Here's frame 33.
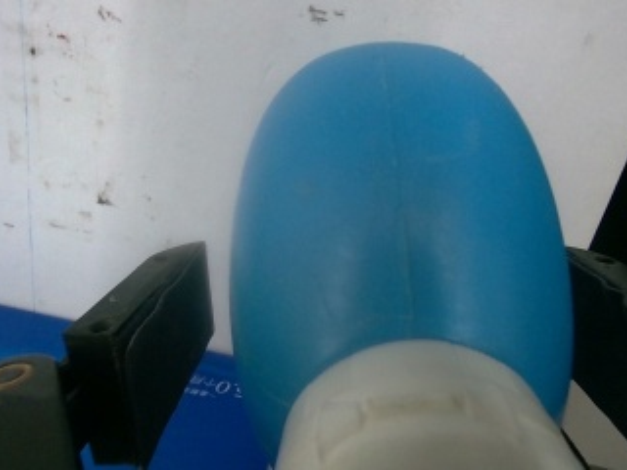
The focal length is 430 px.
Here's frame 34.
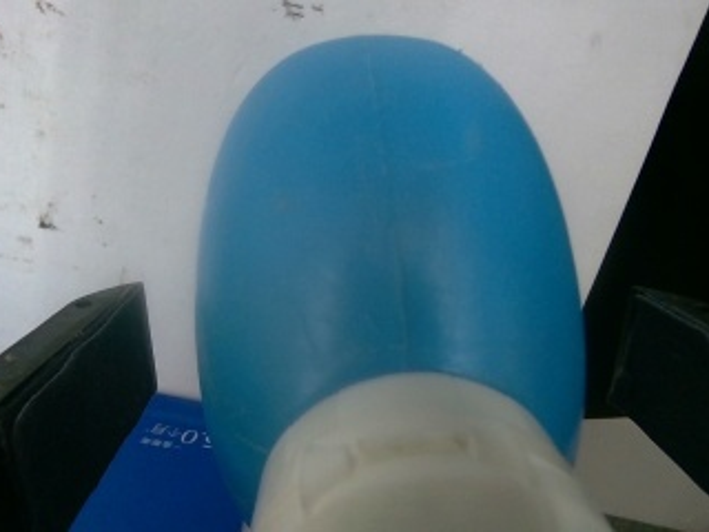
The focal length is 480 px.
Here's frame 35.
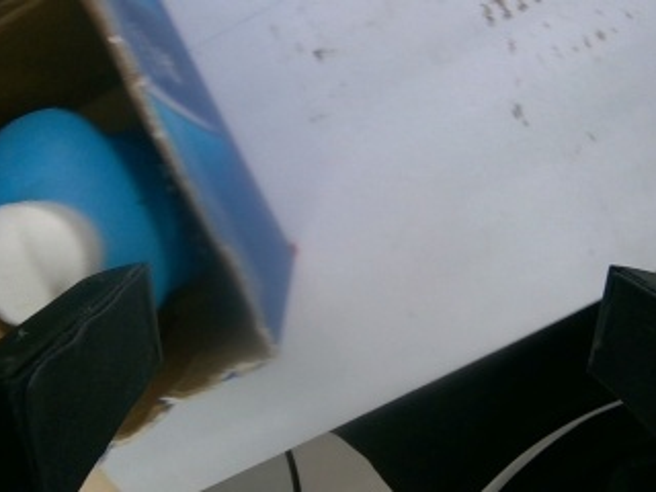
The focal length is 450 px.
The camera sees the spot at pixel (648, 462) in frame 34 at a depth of 106.0 cm.
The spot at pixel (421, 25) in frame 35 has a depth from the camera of 29.8 cm.
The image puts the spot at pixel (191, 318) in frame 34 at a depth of 23.0 cm.
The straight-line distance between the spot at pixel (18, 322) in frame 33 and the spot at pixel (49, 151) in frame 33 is 9.9 cm.
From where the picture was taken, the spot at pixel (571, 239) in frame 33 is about 21.6 cm away.
